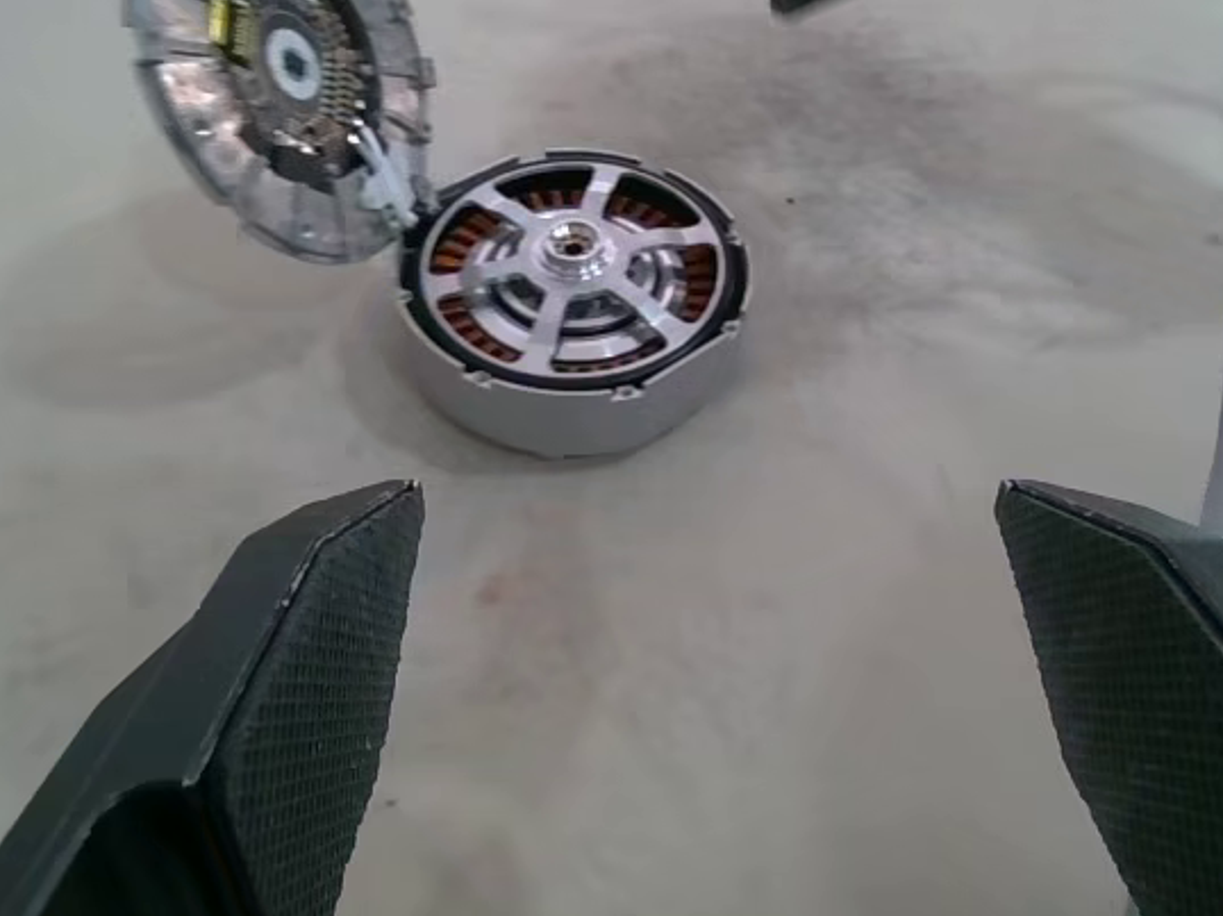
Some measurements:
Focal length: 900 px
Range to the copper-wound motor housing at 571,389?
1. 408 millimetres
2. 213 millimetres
2

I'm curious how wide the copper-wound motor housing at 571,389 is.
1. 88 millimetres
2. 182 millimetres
1

